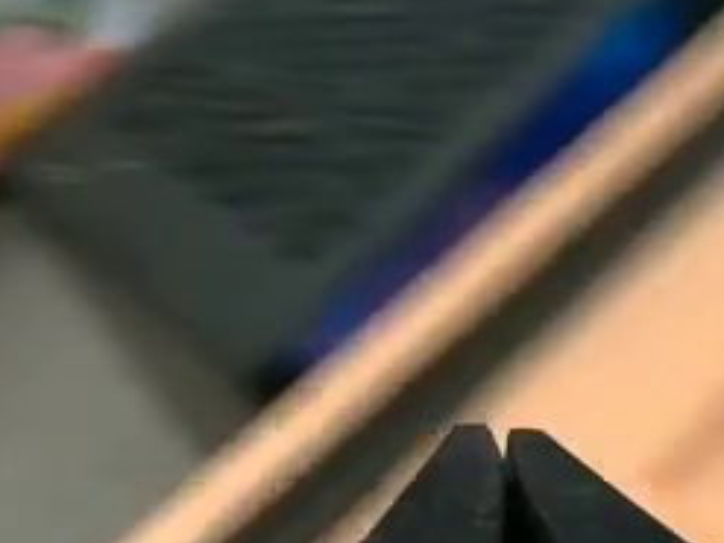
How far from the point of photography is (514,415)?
0.979 ft

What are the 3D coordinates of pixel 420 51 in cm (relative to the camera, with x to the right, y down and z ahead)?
(3.8, -13.7, 60.3)

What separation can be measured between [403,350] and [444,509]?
220 millimetres

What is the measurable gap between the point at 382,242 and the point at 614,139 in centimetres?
20.7

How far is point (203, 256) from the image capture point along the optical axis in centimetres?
53.9

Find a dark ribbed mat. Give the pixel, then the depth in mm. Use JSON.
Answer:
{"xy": [417, 60], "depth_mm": 599}

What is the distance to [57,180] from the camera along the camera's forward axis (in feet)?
1.907

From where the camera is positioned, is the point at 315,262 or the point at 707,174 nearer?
the point at 707,174

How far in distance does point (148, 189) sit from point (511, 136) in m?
0.216

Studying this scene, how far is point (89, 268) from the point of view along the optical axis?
0.578 metres

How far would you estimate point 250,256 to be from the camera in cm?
53.5

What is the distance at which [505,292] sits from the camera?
312mm

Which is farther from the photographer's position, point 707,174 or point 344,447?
point 707,174

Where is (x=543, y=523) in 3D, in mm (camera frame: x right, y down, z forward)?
(16, 22, 80)

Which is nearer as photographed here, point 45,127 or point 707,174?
point 707,174

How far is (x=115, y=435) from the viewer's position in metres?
1.089

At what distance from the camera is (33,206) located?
1.917 feet

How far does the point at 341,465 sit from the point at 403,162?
0.297 m
